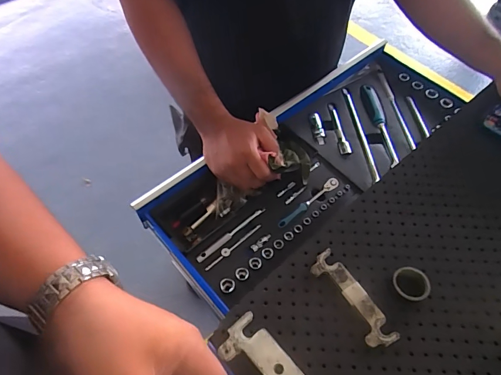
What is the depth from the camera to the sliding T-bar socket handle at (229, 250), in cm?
55.3
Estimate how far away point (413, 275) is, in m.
0.415
